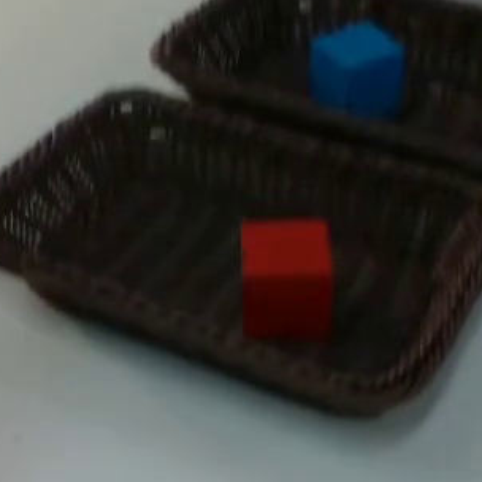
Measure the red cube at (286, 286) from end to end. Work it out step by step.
Real size: about 6.7 cm
Endpoints: (286, 221), (286, 338)
Size in the image = 338 - 221 = 117 px
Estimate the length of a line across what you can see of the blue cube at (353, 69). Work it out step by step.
Real size: about 6.8 cm
Endpoints: (309, 69), (405, 69)
Size in the image = 405 - 309 = 96 px
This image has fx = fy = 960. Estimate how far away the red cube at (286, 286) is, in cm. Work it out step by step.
Depth = focal length * real size / size in the image = 960 * 6.7 / 117 = 55.0 cm
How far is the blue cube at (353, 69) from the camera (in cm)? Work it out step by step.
Depth = focal length * real size / size in the image = 960 * 6.8 / 96 = 68.0 cm
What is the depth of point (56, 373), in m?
0.56
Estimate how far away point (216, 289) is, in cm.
58.4
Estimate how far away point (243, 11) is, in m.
0.76
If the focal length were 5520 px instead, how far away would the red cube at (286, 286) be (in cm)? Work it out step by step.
Depth = focal length * real size / size in the image = 5520 * 6.7 / 117 = 316.1 cm
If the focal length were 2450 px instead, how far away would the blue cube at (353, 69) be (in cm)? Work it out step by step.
Depth = focal length * real size / size in the image = 2450 * 6.8 / 96 = 173.5 cm
